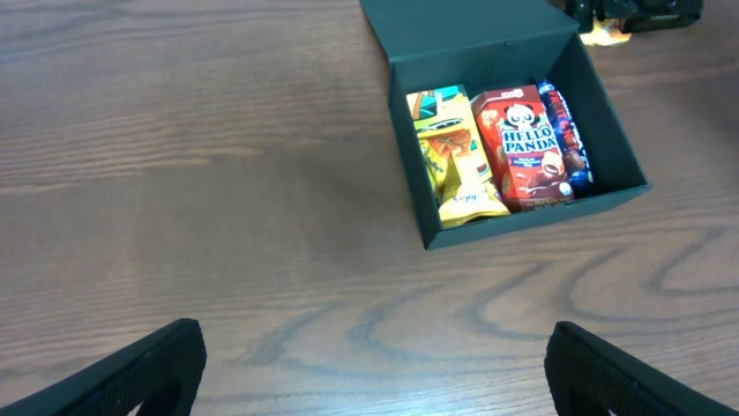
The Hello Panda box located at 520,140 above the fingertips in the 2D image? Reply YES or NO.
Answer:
YES.
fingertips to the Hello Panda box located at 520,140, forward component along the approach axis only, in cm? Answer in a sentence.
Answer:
Moving straight along its axis, the tool tip reaches the level of the Hello Panda box located at 520,140 after 29.6 cm.
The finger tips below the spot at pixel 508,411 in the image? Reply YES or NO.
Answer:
NO.
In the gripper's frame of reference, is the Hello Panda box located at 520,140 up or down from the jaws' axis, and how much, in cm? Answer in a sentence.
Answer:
In gripper coordinates, the vertical correction needed to align with the Hello Panda box located at 520,140 is 3.2 cm down.
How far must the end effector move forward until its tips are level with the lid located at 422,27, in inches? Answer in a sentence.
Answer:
The forward offset of the lid located at 422,27 from the gripper's fingertips along the gripper's axis is 15.1 in.
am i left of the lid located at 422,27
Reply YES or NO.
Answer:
YES.
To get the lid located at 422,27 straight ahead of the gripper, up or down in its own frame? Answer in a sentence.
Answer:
For pointing at the lid located at 422,27, the required vertical shift in the end effector's frame is up.
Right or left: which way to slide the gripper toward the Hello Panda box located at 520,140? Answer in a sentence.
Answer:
Relative to the gripper, the Hello Panda box located at 520,140 is on the right.
